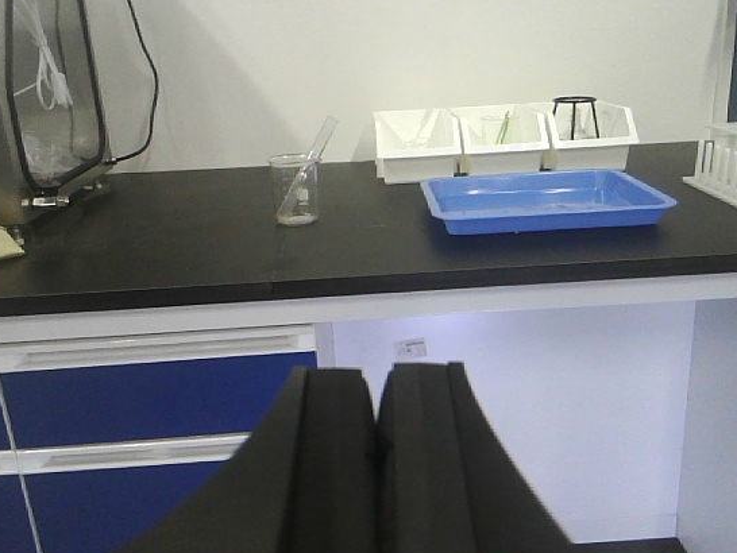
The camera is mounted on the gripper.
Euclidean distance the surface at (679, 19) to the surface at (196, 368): 4 ft
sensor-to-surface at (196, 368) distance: 3 ft
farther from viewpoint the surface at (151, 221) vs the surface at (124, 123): The surface at (124, 123)
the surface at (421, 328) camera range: 4 ft
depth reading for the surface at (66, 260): 3 ft
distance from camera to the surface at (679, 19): 5 ft
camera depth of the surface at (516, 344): 4 ft
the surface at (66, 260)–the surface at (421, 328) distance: 2 ft
